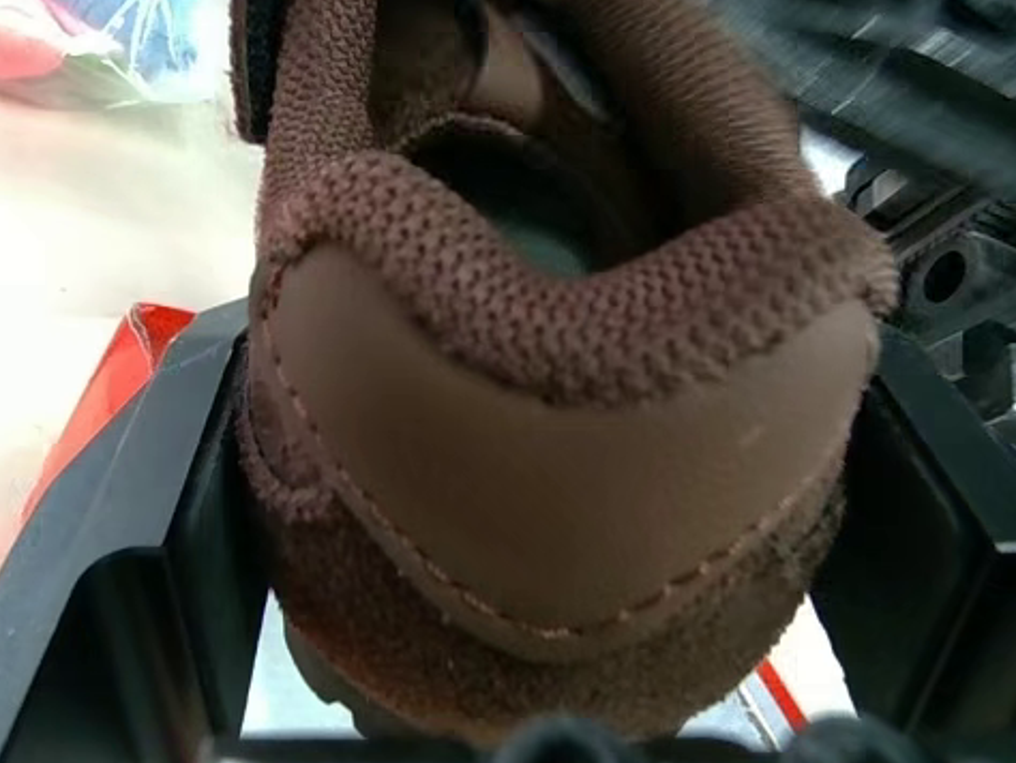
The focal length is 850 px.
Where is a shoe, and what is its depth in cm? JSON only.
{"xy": [566, 303], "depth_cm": 5.6}
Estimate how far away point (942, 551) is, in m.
0.064
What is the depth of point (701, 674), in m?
0.068
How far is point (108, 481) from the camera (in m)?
0.066
